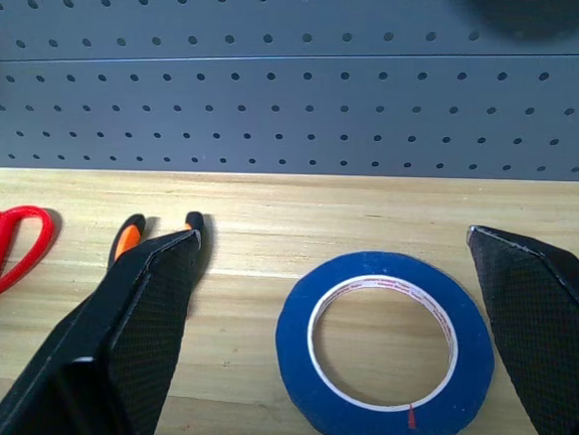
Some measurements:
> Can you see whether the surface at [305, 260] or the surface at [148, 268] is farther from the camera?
The surface at [305, 260]
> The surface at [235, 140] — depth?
31 cm
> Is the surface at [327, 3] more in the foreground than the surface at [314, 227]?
Yes
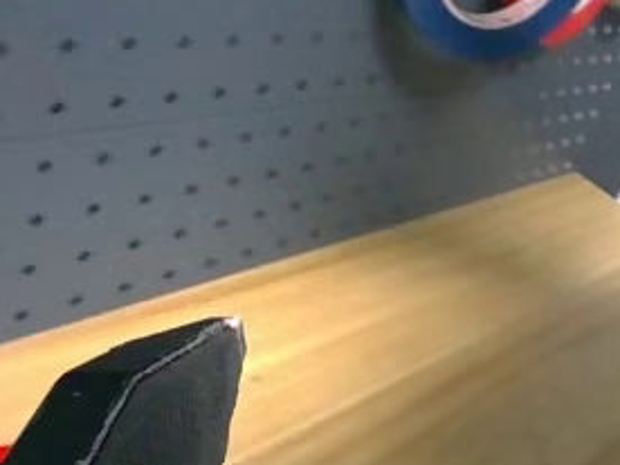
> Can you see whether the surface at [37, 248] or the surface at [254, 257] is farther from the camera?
The surface at [254, 257]
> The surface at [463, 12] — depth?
45 cm
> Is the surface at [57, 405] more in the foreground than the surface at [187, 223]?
Yes
